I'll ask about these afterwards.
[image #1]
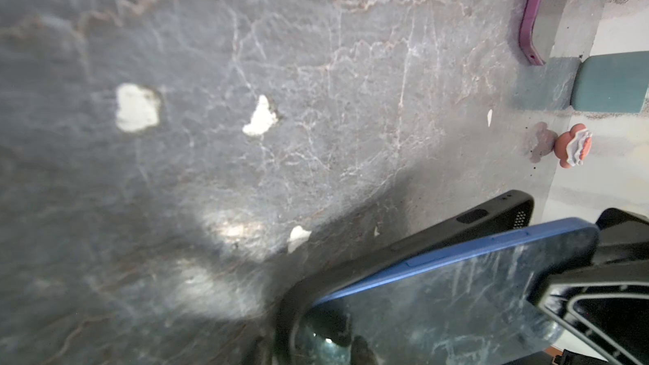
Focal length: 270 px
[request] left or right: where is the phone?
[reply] Right
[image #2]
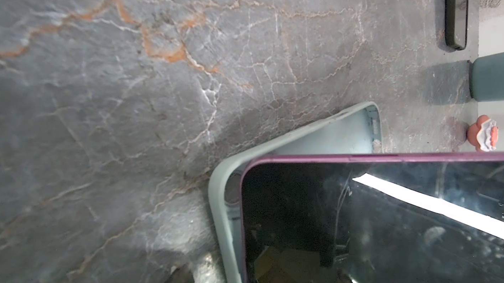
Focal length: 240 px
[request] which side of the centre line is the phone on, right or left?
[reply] Right
